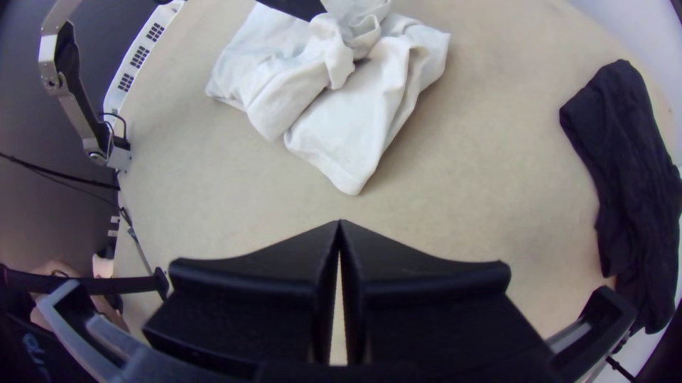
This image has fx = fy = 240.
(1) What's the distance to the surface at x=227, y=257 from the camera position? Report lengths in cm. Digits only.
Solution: 26.6
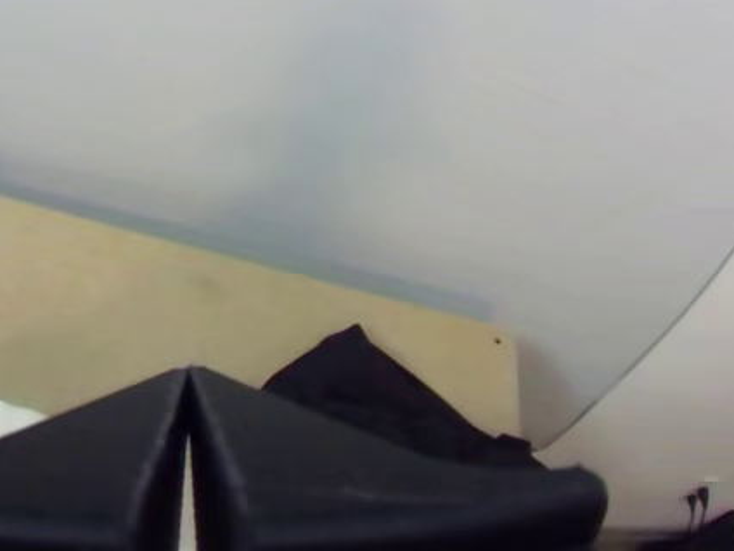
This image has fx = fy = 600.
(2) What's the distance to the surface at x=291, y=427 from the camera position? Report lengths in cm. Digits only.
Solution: 7.2
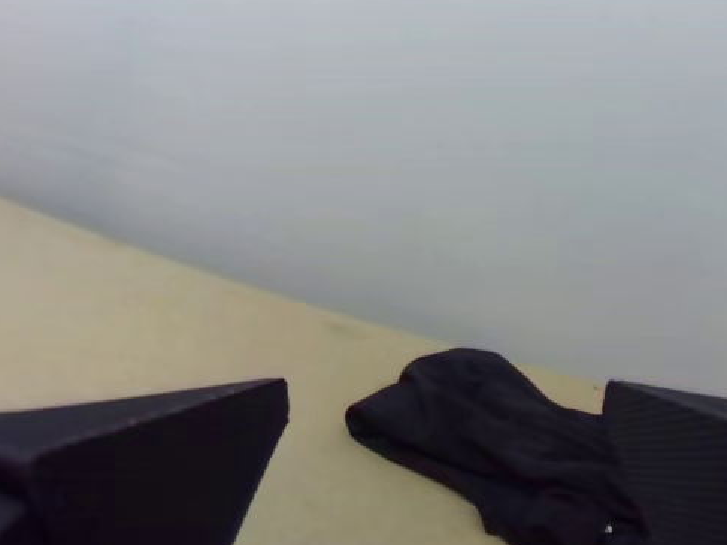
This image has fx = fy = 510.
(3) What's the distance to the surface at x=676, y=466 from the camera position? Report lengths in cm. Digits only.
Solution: 7.1
